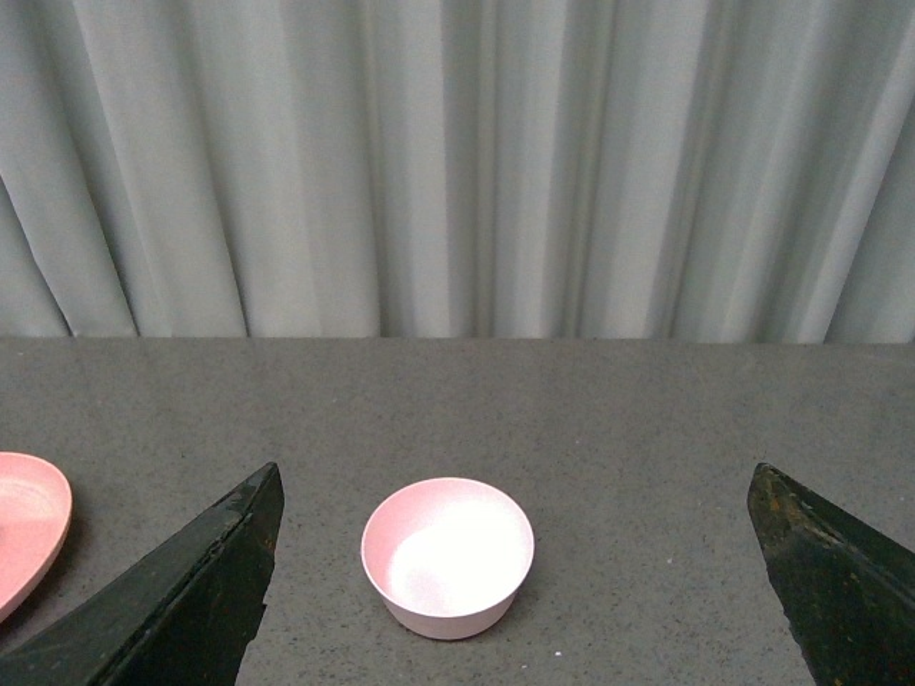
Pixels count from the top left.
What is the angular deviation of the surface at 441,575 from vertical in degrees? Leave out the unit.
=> 89
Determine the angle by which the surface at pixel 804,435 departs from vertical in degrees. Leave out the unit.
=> 90
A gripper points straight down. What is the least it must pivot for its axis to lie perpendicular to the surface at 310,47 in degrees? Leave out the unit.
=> 87
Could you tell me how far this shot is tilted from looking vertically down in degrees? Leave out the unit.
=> 60
